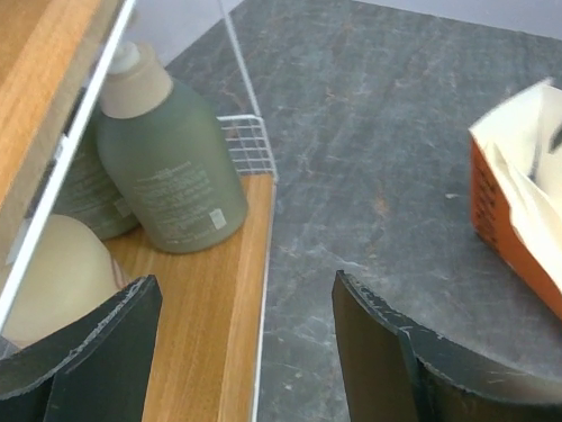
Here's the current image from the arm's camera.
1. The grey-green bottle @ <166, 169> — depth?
32 centimeters
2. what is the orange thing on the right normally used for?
holding or storing things
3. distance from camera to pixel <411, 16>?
57 centimeters
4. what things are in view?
there are a couple of green bottles and a cream container on a wooden shelf with a white metal frame, an orange basket with a pale liner, a dark grey surface and two black gripper fingers.
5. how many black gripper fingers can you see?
two
